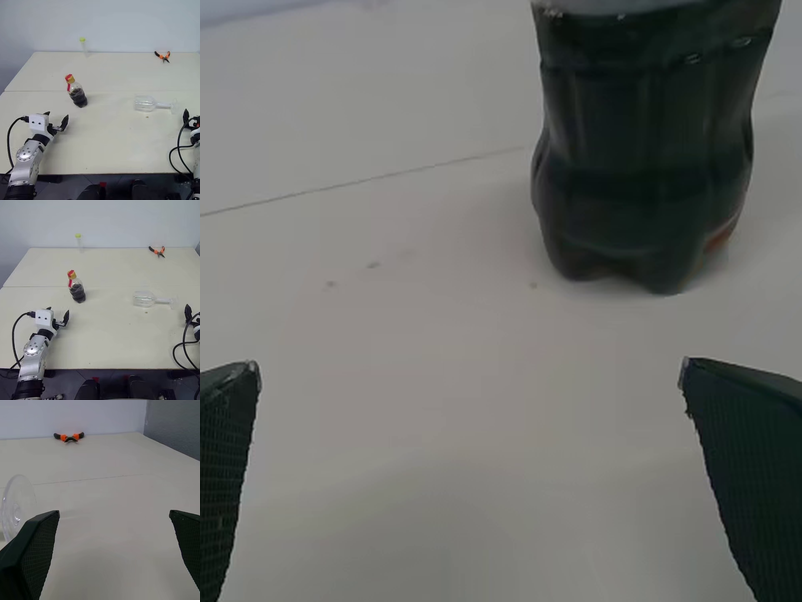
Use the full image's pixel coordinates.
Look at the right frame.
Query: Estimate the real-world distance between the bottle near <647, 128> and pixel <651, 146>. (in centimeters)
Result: 0.5 centimeters
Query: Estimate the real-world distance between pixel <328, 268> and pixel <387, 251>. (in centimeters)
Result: 2.2 centimeters
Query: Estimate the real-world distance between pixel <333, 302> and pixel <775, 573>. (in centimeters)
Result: 15.4 centimeters
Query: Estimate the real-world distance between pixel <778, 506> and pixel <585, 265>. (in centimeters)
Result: 12.1 centimeters
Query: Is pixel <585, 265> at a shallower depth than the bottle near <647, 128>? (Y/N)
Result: N
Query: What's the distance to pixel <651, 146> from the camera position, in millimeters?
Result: 170 millimeters
